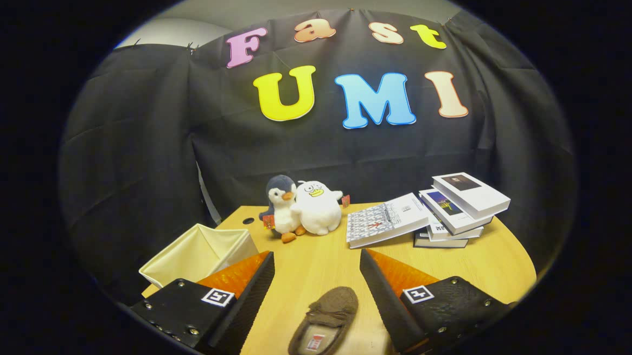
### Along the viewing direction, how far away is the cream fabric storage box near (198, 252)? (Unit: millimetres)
357

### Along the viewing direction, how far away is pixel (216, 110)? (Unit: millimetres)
814

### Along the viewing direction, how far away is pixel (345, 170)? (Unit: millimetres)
824

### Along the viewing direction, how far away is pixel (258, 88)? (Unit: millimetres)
767

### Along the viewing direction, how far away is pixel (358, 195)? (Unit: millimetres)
846

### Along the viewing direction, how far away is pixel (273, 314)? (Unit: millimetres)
268

